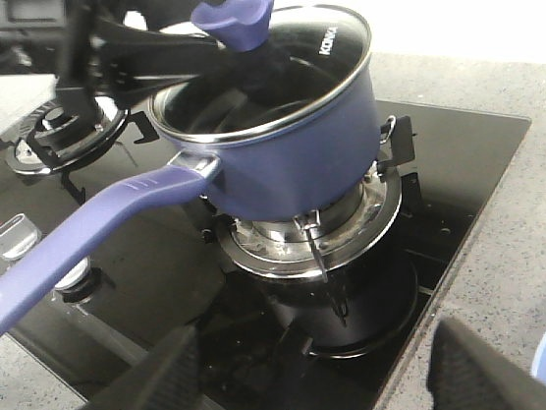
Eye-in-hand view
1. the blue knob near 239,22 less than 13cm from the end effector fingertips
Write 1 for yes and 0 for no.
0
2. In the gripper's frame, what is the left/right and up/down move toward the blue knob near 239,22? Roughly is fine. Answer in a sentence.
The alignment correction needed for the blue knob near 239,22 in the gripper frame is 0.05m left and 0.08m up.
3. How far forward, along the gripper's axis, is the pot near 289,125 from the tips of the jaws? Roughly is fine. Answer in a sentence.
Along the tool axis, the pot near 289,125 sits beyond the tool tip by 0.20m.
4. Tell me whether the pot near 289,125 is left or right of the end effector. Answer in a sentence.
To reach the pot near 289,125, the hand has to go left.
